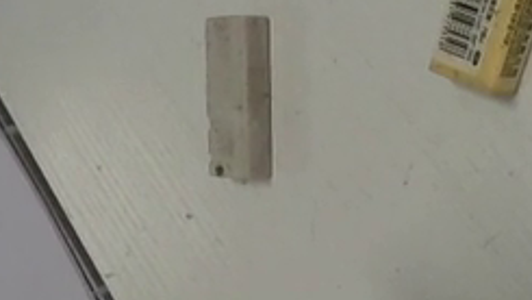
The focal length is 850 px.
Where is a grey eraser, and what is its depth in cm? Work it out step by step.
Position in the image: (239, 96)
Endpoints: (237, 15), (240, 181)
Size in the image = √((240 - 237)² + (181 - 15)²) = 166 px
True size ≈ 5.4 cm
Depth = focal length · true size / size in the image = 850 · 5.4 / 166 = 27.7 cm
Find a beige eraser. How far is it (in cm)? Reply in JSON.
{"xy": [494, 20], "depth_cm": 21.5}
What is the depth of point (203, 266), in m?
0.328
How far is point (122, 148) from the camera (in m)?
0.350
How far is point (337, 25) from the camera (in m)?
0.265
